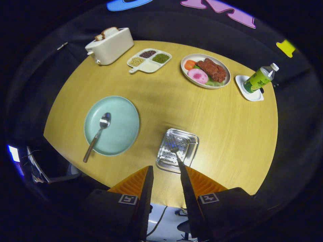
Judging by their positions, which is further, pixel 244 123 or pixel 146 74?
pixel 146 74

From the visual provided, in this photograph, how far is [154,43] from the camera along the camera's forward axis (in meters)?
0.46

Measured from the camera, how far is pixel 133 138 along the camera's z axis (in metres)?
0.30

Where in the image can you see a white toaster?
(110,46)

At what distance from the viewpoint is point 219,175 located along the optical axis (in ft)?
0.88

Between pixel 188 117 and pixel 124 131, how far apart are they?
201 mm

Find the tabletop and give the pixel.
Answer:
(218, 134)

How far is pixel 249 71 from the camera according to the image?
0.37 metres

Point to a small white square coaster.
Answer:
(255, 96)

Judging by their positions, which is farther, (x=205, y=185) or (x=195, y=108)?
(x=195, y=108)

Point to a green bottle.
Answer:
(259, 78)

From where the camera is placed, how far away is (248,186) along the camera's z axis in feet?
0.78

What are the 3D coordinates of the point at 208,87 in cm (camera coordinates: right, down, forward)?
(15.8, -13.2, 33.4)

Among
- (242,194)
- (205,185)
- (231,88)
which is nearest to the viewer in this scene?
(242,194)

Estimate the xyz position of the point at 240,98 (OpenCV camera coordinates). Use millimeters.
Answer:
(294, -100, 331)

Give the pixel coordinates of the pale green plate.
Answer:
[121,134]

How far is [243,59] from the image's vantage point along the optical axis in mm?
390

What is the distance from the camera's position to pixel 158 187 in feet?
0.90

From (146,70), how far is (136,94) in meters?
0.12

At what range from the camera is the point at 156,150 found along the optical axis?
30.7cm

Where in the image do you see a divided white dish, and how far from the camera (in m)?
(149, 59), 0.392 m

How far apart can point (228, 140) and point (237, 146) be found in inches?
1.71

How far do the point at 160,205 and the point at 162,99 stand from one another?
0.41 m
